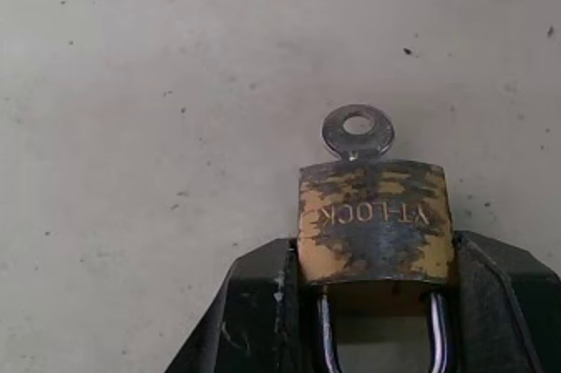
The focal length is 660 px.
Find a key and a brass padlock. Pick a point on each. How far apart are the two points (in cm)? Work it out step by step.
Key: at (359, 130), depth ~ 10.8 cm
Brass padlock: at (375, 224), depth ~ 9.2 cm
Offset in the image plane ~ 1.5 cm
Depth offset = 10.8 - 9.2 = 1.6 cm
Distance = sqrt(offset in the image plane**2 + depth offset**2) = sqrt(1.5**2 + 1.6**2) = 2.2 cm
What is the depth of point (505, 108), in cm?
12.3
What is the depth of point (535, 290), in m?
0.074
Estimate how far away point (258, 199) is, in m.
0.113
